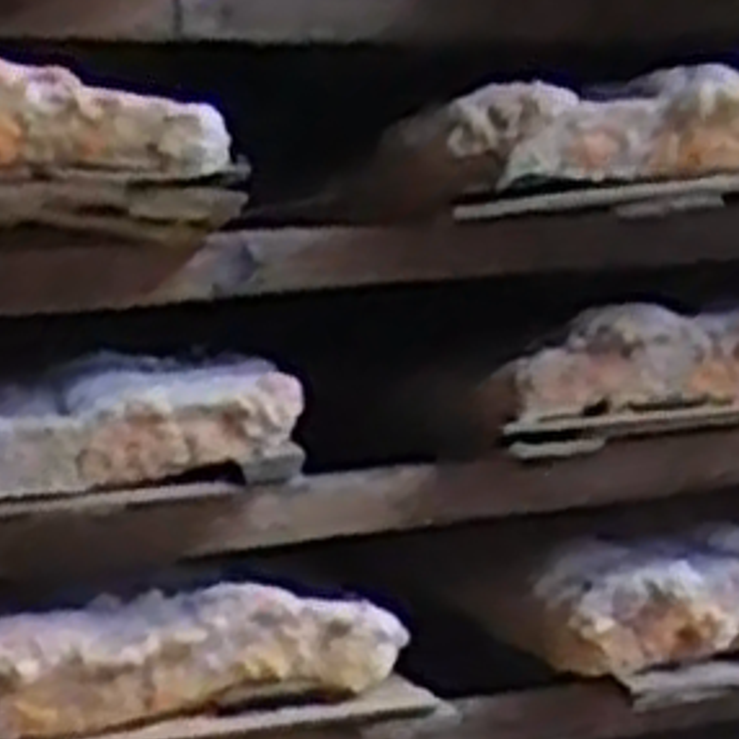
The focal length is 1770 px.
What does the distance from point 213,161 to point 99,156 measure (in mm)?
30

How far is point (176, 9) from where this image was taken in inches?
21.63

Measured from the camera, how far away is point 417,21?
568 mm

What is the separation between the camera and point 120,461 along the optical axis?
0.497 metres

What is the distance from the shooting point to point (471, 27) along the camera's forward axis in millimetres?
572

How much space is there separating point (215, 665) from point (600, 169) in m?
0.187

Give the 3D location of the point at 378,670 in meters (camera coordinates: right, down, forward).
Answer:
(0.003, 0.089, 0.520)

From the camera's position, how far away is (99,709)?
19.65 inches

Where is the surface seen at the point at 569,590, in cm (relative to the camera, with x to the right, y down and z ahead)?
(6.5, 7.1, 56.6)

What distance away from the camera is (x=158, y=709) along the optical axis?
1.651ft

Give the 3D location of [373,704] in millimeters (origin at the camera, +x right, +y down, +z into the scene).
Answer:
(1, 99, 518)

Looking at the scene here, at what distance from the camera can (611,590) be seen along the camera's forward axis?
1.803 feet

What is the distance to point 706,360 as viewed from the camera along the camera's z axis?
1.851 ft

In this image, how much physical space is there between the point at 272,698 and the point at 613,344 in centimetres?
15.4

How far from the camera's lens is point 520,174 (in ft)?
1.716
